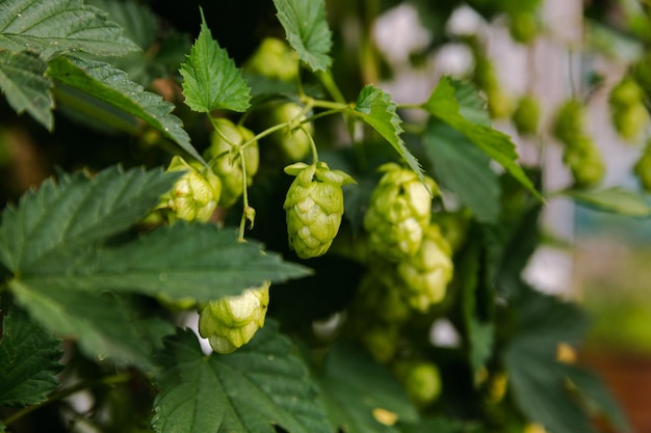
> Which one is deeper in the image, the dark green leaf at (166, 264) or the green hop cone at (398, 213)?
the green hop cone
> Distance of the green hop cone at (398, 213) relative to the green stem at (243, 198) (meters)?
around 0.064 metres
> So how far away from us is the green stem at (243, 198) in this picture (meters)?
around 0.378 metres
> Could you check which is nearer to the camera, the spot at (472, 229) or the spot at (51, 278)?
the spot at (51, 278)
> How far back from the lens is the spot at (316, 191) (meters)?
around 0.366 metres
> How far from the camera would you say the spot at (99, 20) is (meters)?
around 0.372 metres
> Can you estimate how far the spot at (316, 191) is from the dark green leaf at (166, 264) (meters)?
around 0.073 metres
